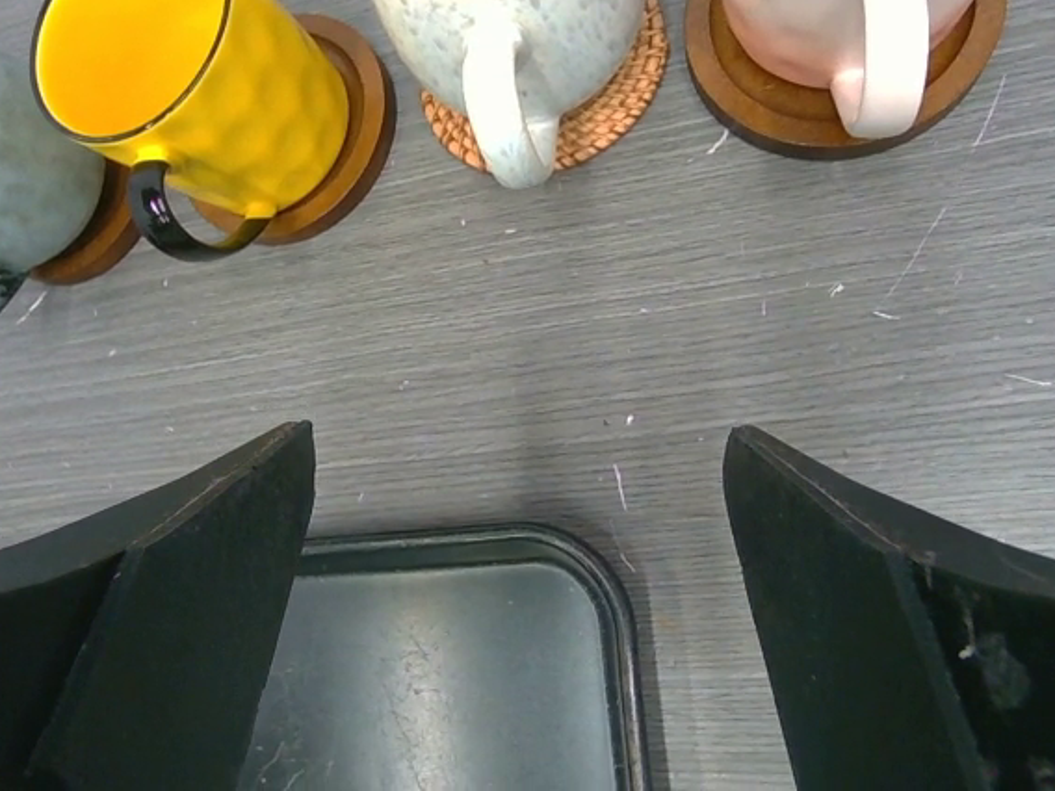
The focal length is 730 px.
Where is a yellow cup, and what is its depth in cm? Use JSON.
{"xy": [171, 65], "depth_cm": 29.5}
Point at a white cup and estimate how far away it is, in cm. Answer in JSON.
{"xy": [509, 0], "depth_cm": 21.6}
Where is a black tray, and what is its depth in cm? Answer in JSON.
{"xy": [455, 660], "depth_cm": 27.1}
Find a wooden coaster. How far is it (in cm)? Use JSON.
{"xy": [786, 117], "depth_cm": 26.1}
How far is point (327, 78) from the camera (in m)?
0.298
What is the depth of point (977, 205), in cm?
24.8
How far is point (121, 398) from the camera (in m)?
0.341
